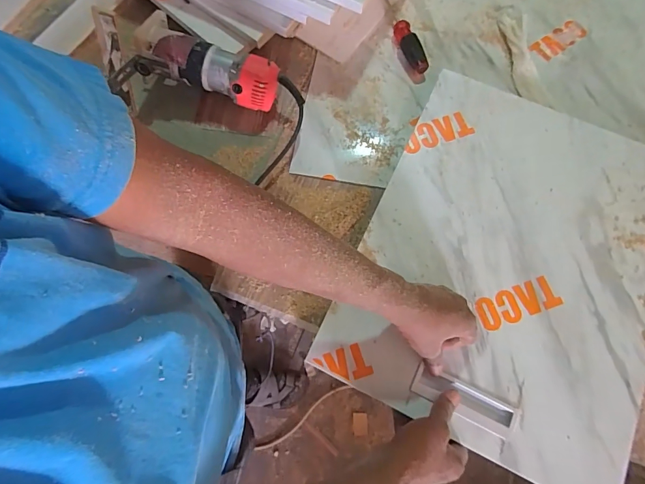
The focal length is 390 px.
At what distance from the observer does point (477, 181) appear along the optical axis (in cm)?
57.7

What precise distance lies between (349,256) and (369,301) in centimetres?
5.2

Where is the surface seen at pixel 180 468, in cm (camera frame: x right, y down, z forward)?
(-10.1, 16.0, 28.9)

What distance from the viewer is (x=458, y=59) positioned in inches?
26.62

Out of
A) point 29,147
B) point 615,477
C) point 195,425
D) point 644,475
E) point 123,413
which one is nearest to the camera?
point 29,147

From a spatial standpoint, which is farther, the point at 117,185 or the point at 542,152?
the point at 542,152

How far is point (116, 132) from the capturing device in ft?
0.76

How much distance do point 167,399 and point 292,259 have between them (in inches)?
5.51

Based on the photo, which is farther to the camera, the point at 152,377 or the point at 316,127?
the point at 316,127

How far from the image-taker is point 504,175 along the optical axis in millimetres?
580

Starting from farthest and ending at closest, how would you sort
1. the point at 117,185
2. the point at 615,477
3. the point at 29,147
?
the point at 615,477
the point at 117,185
the point at 29,147

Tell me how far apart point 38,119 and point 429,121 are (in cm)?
53.5

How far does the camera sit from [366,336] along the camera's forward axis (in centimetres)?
51.9

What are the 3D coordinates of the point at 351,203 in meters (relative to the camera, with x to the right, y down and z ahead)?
(0.045, -0.060, 0.590)

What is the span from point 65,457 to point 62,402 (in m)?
0.03

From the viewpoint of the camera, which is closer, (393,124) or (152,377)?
(152,377)

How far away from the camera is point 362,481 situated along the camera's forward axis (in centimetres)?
40.2

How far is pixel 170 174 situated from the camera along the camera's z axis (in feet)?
0.87

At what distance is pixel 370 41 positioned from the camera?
2.275ft

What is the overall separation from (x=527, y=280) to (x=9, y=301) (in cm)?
55.7

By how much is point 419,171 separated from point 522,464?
39.5cm

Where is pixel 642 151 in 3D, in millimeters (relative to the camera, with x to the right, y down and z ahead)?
(493, -140, 592)

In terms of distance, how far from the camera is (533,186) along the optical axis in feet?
1.87
